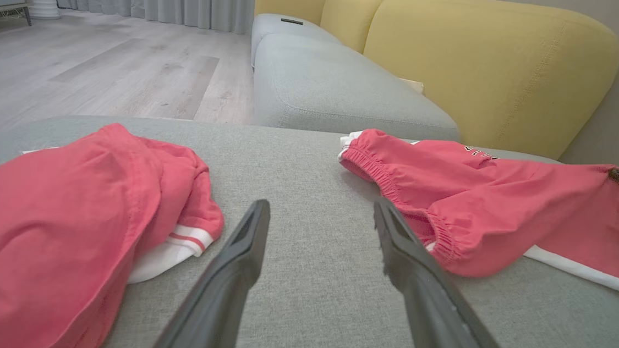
| closest between the shorts at <491, 204> and the yellow backrest at <491, 66> | The shorts. |
| measured depth of pixel <422, 25> | 106 centimeters. |
| pixel <311, 35> distance from lens | 153 centimeters. |
| pixel <218, 241> camera range | 21 centimeters. |
| pixel <194, 9> vs pixel <239, 102> nearer | Pixel <239, 102>. |
| pixel <223, 112> or pixel <421, 71> in front | Pixel <421, 71>. |
